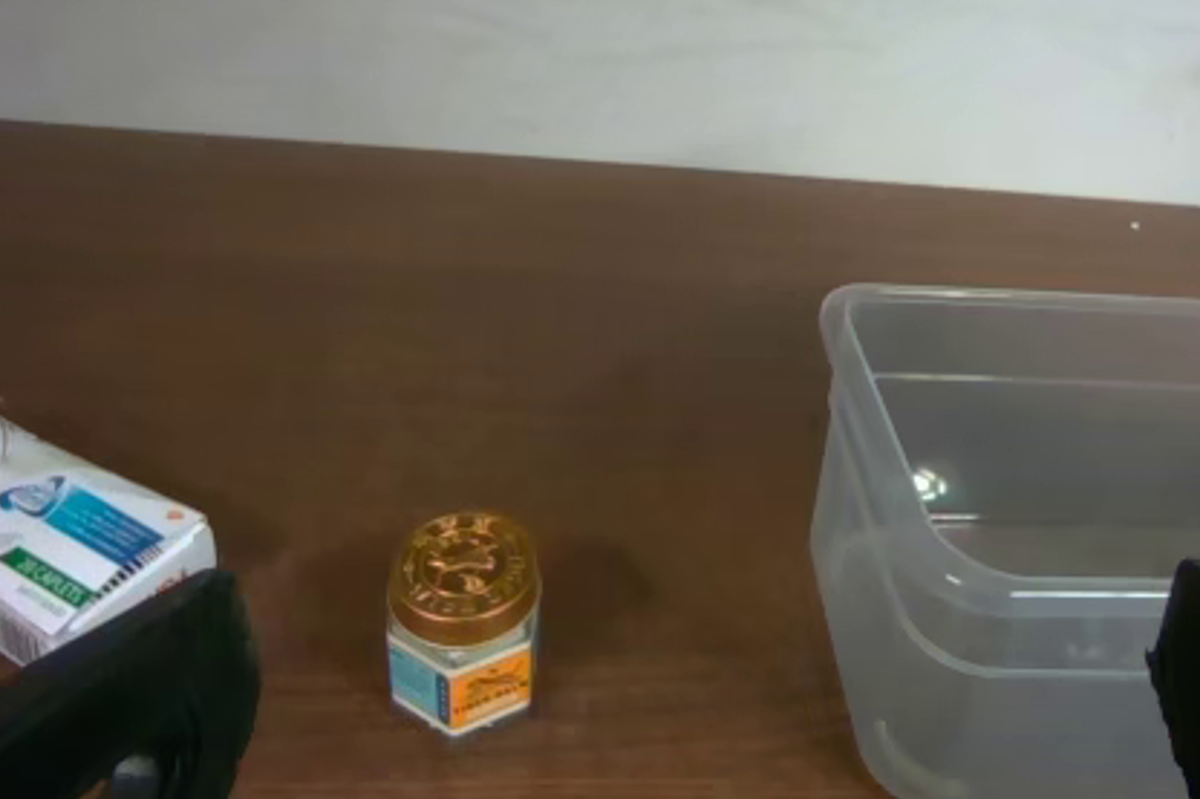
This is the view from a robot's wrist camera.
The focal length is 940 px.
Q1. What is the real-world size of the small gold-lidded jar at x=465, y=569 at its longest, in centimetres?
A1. 6.0 cm

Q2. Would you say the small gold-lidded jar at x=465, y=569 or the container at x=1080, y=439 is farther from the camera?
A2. the container

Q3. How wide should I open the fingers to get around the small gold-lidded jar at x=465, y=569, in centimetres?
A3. 3.7 cm

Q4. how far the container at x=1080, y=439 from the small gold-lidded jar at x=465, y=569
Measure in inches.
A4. 8.9 in

